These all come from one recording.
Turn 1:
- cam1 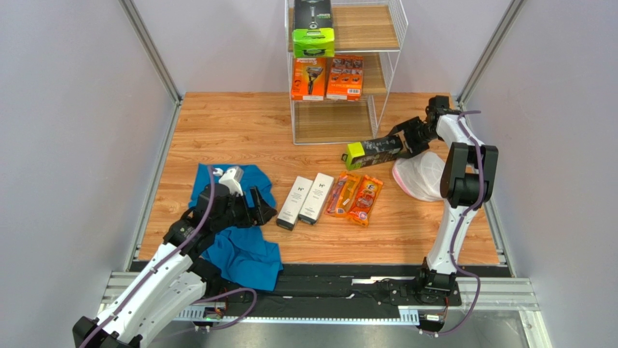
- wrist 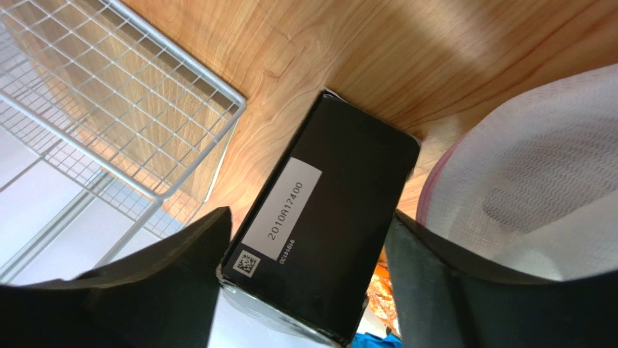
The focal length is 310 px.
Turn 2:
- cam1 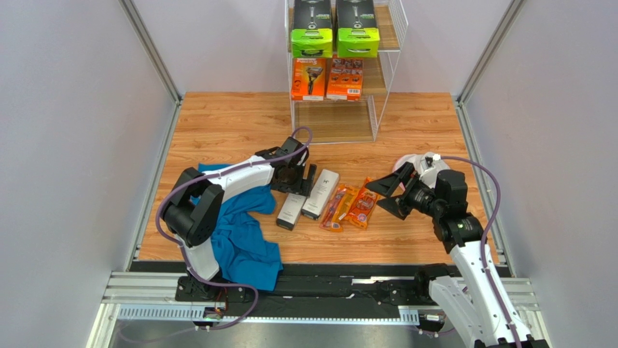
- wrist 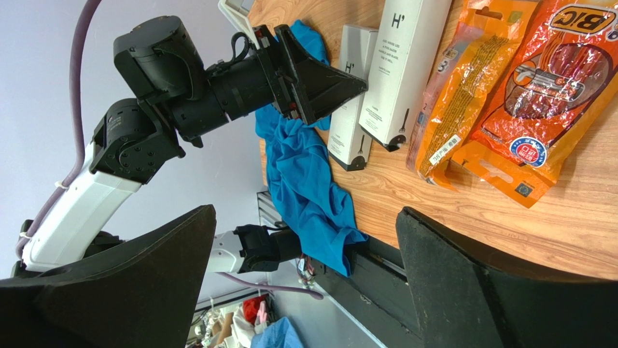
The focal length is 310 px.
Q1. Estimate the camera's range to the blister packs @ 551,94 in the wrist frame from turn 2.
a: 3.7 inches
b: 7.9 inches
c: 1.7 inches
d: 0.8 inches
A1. b

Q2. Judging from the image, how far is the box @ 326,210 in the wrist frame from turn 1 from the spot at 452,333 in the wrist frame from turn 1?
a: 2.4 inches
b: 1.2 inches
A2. a

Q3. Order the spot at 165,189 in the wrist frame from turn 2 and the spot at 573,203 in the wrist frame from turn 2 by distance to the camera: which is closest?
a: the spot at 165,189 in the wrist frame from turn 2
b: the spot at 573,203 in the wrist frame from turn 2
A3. b

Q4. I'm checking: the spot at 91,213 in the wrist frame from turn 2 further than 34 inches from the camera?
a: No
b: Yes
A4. a

